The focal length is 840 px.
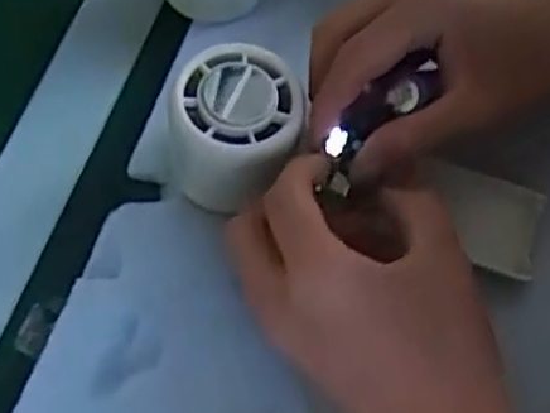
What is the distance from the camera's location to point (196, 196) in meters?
0.38

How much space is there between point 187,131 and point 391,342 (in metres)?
0.13

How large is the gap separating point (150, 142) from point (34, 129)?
0.215ft

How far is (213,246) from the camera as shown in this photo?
371 millimetres

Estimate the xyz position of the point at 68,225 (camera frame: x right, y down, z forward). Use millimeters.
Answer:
(-96, 9, 385)

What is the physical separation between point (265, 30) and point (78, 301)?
0.552 ft

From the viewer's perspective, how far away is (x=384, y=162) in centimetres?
34.1

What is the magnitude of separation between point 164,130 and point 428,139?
127 millimetres

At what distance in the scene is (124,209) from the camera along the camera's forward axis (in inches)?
14.88

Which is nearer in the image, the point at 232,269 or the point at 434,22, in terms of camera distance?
the point at 434,22

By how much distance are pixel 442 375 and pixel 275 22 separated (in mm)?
219

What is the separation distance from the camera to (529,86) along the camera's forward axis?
340 mm

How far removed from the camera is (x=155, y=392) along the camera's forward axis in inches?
13.57

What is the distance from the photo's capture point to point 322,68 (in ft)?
1.14

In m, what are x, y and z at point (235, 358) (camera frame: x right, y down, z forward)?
(-0.017, 0.064, 0.355)

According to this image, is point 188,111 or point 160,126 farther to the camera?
point 160,126

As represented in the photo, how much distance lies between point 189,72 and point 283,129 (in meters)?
0.05

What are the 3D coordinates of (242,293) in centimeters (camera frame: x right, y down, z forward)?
(-1.4, 3.8, 37.0)

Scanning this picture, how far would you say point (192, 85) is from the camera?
0.35m

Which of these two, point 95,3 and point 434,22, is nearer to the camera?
point 434,22

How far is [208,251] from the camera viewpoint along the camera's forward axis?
1.216 ft

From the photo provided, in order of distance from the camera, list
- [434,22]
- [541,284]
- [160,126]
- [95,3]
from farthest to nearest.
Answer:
[95,3] → [160,126] → [541,284] → [434,22]

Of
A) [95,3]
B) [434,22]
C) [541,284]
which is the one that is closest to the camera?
[434,22]
